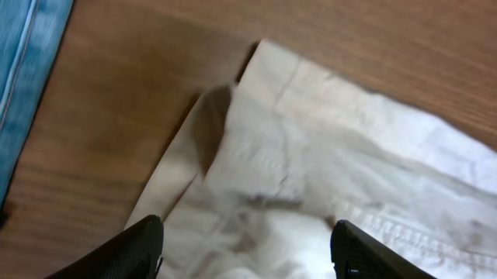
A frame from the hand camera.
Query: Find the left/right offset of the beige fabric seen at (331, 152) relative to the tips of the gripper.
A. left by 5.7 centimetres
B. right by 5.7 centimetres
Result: B. right by 5.7 centimetres
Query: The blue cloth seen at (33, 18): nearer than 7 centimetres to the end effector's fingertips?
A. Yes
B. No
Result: B. No
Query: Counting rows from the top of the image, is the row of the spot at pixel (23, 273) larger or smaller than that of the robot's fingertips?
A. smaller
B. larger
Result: B. larger
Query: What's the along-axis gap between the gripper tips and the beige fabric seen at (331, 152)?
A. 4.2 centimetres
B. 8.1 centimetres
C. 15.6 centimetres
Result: B. 8.1 centimetres
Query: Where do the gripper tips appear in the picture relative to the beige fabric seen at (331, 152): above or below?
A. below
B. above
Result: A. below
